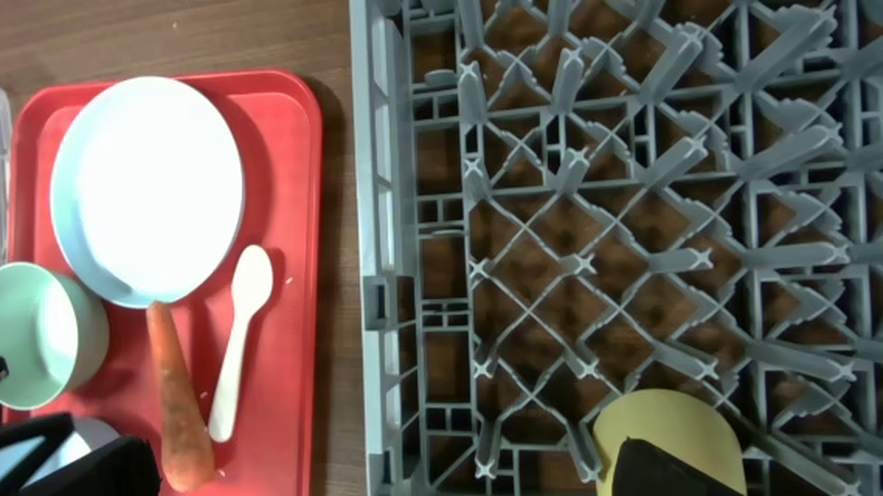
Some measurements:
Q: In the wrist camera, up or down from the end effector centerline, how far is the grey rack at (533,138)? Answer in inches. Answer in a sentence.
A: From the hand camera's perspective, the grey rack is offset from the gripper centerline by 0.7 inches up.
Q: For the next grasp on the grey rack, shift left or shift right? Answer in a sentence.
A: Relative to the gripper, the grey rack is on the right.
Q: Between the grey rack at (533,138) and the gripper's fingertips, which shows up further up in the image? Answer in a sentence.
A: The grey rack at (533,138) is further up in the image.
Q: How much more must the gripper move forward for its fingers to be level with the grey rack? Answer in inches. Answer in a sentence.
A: The approach depth from the fingertips to the grey rack is about 10.2 inches.
